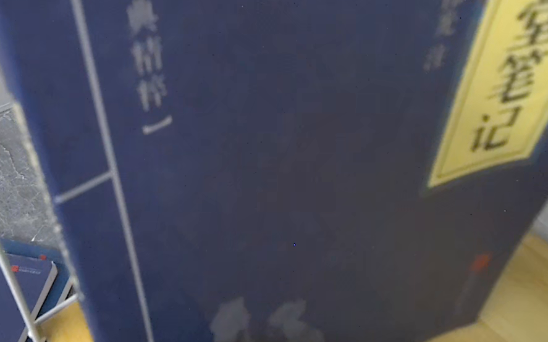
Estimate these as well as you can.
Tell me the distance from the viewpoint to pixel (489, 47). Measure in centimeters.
Around 10.2 cm
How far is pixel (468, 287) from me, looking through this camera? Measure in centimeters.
Around 17.1 cm
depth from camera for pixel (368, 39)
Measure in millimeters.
Around 80 mm
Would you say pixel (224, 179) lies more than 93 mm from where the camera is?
No
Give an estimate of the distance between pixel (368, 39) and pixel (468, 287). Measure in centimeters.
Around 11.8 cm
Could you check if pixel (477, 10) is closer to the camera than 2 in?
No
